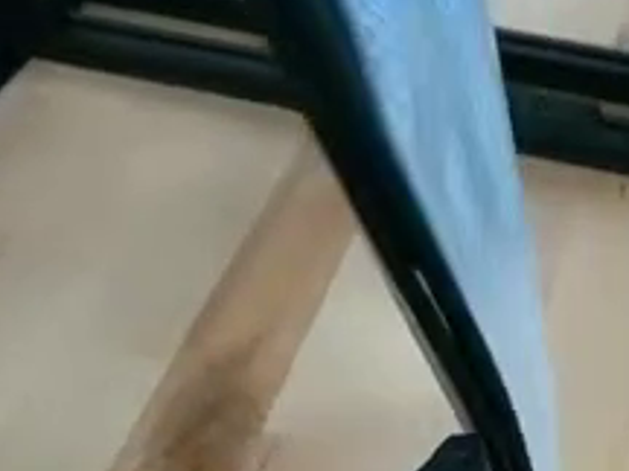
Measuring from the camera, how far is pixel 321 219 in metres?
0.452

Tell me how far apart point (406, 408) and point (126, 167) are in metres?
0.195

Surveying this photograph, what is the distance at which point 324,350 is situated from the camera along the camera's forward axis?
1.304 ft

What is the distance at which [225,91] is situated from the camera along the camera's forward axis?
1.702 ft

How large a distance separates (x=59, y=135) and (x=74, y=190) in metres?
0.043

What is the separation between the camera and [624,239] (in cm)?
42.5

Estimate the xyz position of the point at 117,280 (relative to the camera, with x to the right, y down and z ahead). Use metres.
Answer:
(-0.080, 0.020, 0.435)

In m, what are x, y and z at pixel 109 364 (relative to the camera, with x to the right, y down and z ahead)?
(-0.079, 0.053, 0.403)

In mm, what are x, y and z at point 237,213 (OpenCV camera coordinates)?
(-32, -9, 459)

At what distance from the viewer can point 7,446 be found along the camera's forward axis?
38.1 centimetres

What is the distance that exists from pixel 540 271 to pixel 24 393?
0.706ft

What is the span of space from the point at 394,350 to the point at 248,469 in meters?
0.077

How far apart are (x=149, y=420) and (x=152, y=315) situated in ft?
0.175

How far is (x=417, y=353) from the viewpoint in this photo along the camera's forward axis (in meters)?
0.391

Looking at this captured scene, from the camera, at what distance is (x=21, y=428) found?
0.385 meters

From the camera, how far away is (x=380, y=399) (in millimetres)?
376

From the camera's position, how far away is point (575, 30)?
0.547 meters

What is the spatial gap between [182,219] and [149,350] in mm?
75
